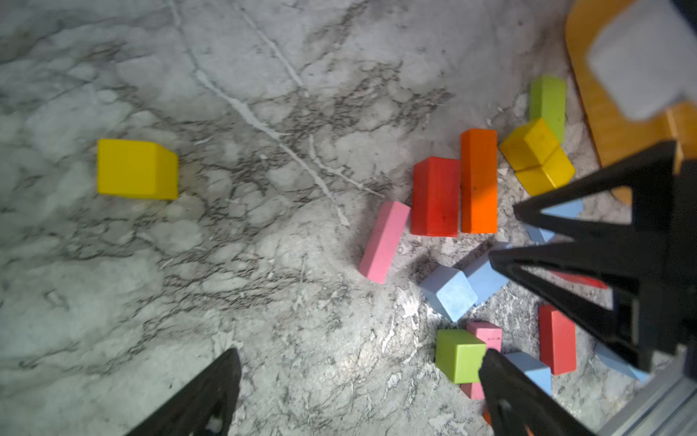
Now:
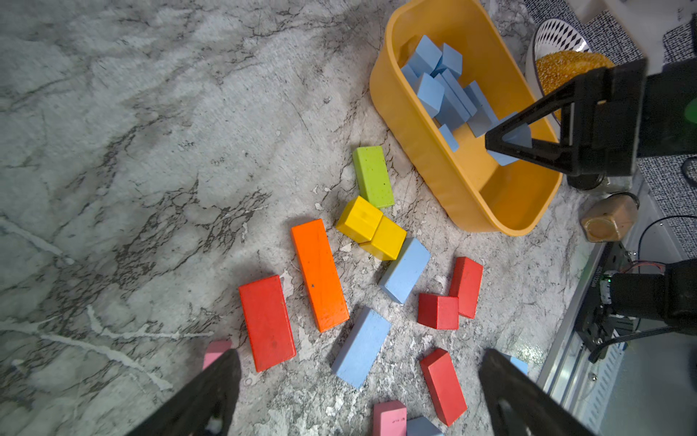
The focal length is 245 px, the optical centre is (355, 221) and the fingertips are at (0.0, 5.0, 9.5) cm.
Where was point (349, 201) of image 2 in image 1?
[517, 127]
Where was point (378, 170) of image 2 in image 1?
[558, 103]
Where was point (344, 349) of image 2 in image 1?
[479, 261]
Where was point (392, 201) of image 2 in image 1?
[563, 139]
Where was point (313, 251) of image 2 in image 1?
[482, 158]
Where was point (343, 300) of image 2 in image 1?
[496, 213]
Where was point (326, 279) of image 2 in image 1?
[487, 188]
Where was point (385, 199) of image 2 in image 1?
[558, 133]
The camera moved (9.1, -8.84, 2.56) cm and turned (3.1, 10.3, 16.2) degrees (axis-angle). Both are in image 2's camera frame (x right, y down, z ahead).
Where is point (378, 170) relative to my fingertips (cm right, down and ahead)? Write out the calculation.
Same point in image 1: (558, 103)
Lens distortion: small
Without the rotation = (558, 103) rotated by (-3.1, -10.3, -16.2) degrees = (457, 91)
Parallax in x = 457 − 378 = 79 px
Pixels from centre = 457 − 355 = 102 px
Depth = (focal length × move right − pixels from centre × move ahead) / parallax = (245 × 9.1 − 102 × 2.56) / 79 = (2229.5 − 261.12) / 79 = 1968.38 / 79 = 24.9 cm
Right of the camera ≈ 2.3 cm
Down from the camera ≈ -4.8 cm
Offset = (right, down, depth) − fingertips = (2.3, -4.8, 24.9) − (0.0, 5.0, 9.5) = (2.3, -9.8, 15.4) cm
If I closed now, would that point be between the fingertips? no
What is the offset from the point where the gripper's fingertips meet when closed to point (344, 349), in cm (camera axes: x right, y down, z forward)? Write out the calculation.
Same point in image 1: (479, 261)
Lens distortion: small
Without the rotation = (479, 261) rotated by (-3.1, -10.3, -16.2) degrees = (436, 243)
Parallax in y = 243 − 349 = -106 px
Pixels from centre = 243 − 221 = 22 px
Depth = (focal length × move down − pixels from centre × move ahead) / parallax = (245 × (-8.84) − 22 × 2.56) / (-106) = (-2165.8 − 56.32) / (-106) = -2222.12 / (-106) = 21.0 cm
Right of the camera ≈ -1.0 cm
Down from the camera ≈ 10.3 cm
Offset = (right, down, depth) − fingertips = (-1.0, 10.3, 21.0) − (0.0, 5.0, 9.5) = (-1.0, 5.3, 11.5) cm
If I closed now, would that point be between the fingertips? no
